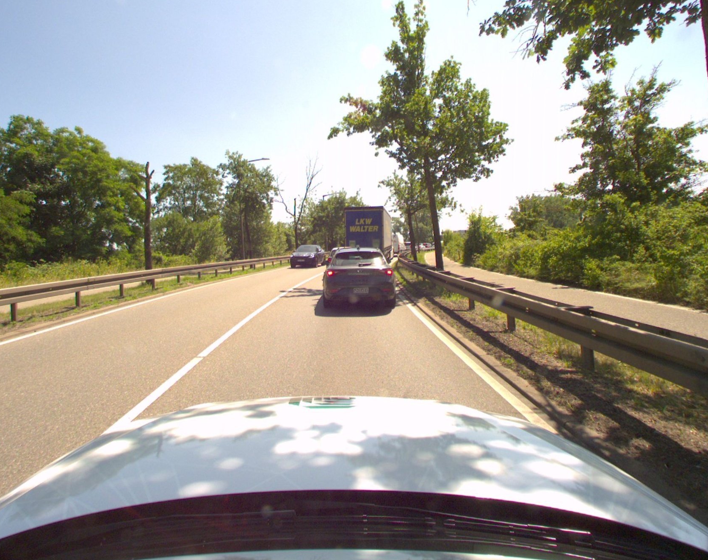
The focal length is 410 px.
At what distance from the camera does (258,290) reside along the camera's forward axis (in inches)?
544

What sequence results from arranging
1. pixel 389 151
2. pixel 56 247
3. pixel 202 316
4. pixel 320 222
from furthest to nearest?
1. pixel 320 222
2. pixel 56 247
3. pixel 389 151
4. pixel 202 316

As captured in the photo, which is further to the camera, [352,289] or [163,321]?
[352,289]

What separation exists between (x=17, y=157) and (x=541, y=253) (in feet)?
107

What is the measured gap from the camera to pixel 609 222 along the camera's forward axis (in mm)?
11903

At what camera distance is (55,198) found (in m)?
26.6

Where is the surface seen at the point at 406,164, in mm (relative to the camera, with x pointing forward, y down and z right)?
(15561, -4377, 1955)

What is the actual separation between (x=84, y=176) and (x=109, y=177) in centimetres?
292

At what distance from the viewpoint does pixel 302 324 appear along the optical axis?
7.86 m

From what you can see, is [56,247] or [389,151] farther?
[56,247]

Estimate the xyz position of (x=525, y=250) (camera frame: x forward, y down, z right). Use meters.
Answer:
(15.63, -1.11, 6.18)

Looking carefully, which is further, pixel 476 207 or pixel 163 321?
pixel 476 207

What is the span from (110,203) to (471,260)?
25142 mm

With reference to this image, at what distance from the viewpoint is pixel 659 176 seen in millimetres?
13631

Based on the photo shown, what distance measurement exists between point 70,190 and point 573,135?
31.0 m

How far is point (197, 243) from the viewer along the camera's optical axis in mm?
34776

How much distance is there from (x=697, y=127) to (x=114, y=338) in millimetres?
16144

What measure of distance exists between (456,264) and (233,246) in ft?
73.3

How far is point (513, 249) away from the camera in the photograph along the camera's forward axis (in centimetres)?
1722

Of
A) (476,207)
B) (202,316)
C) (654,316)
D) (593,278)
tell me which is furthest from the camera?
(476,207)

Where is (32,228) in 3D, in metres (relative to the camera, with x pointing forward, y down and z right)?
(24.68, -3.24, -20.92)

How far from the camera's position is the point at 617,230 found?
12.0 meters

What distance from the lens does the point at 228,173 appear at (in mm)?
26301
